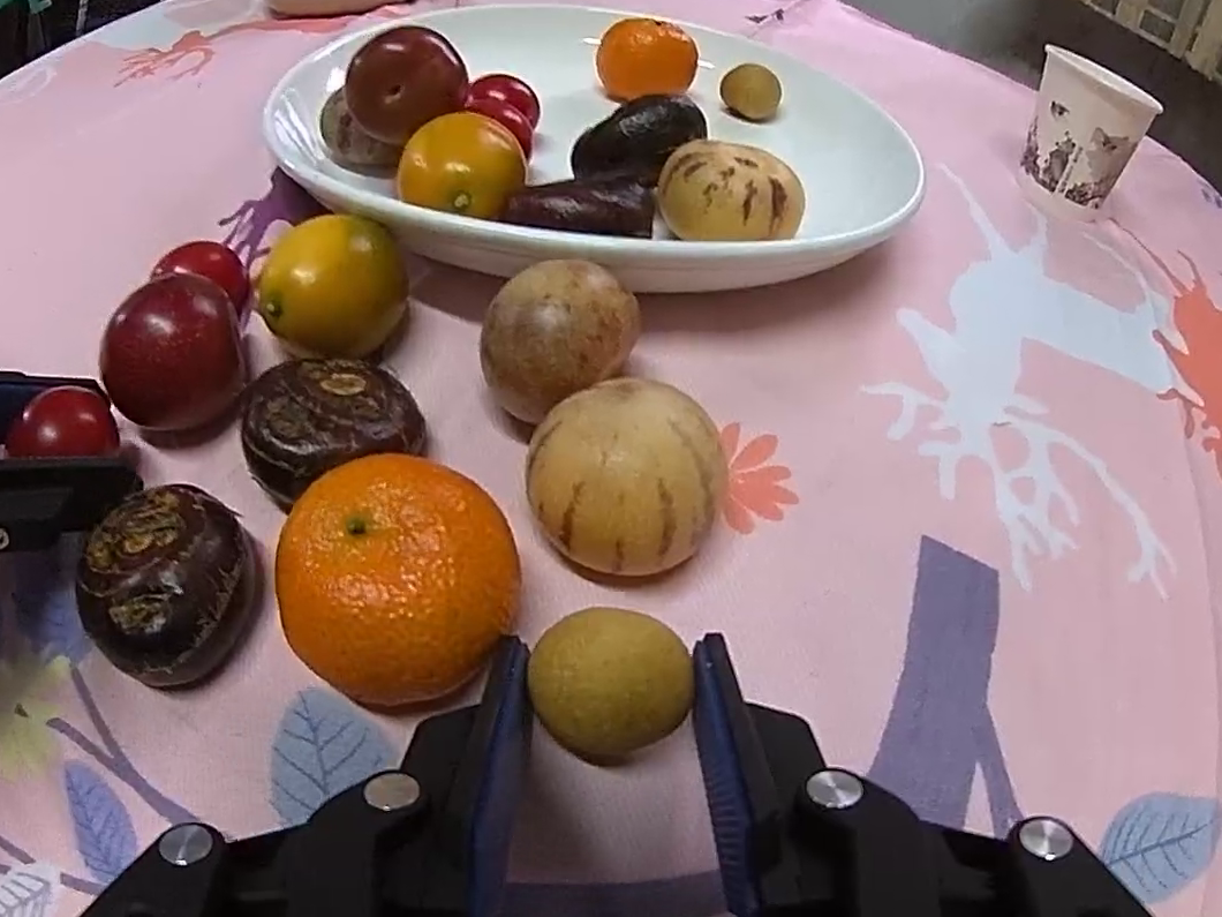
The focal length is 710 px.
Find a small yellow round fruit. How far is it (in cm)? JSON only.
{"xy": [609, 674], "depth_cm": 10.7}
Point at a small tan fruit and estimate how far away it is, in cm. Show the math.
Pixel: (627, 466)
Edges: (527, 460), (722, 493)
Size in pixels = sqrt((722 - 527)^2 + (493 - 460)^2) = 198 px
Actual size ≈ 3.9 cm
Depth = focal length * actual size / size in pixels = 710 * 3.9 / 198 = 14.0 cm
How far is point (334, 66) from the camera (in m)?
0.25
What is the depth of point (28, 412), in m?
0.13
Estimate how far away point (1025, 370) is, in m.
0.21
